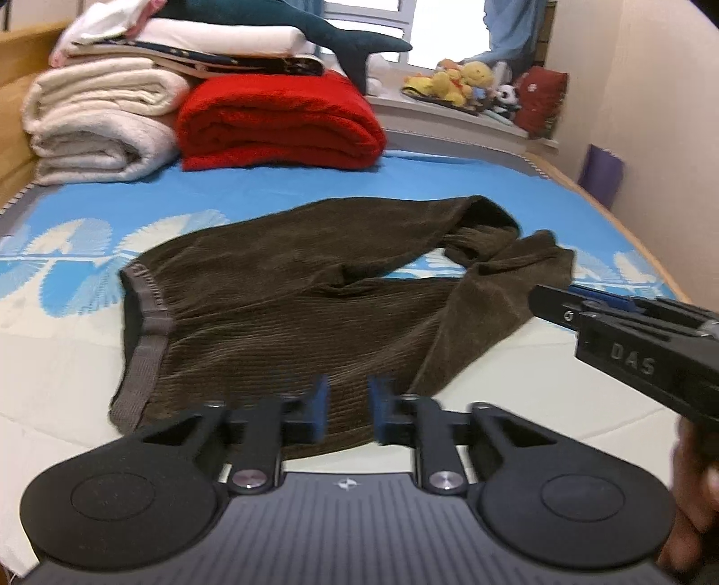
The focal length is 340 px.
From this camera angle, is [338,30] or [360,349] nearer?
[360,349]

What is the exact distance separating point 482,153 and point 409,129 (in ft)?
1.123

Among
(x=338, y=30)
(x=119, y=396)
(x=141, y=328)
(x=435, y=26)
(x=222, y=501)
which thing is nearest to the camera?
(x=222, y=501)

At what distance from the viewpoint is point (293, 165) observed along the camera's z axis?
0.904 meters

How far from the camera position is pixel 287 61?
752 millimetres

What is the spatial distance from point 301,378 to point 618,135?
1.726 m

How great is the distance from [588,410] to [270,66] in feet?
3.534

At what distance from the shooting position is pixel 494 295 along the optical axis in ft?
1.829

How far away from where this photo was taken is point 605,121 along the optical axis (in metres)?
1.110

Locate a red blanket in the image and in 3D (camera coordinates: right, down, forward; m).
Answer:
[278, 122], at (-0.192, -0.466, 0.763)

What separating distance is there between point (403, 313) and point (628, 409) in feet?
1.444

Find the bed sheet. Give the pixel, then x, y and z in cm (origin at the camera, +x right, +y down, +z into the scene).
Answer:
(314, 184), at (-9.9, -30.6, 82.7)

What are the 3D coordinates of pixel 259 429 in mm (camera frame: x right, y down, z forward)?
(-25, 33, 82)

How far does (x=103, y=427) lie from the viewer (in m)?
0.292

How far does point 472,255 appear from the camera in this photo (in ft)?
2.112

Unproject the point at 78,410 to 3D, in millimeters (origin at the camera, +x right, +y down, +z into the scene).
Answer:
(-342, 134, 296)

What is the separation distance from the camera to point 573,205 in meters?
1.050

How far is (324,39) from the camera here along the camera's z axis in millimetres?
795

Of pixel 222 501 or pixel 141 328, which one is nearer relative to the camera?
pixel 222 501
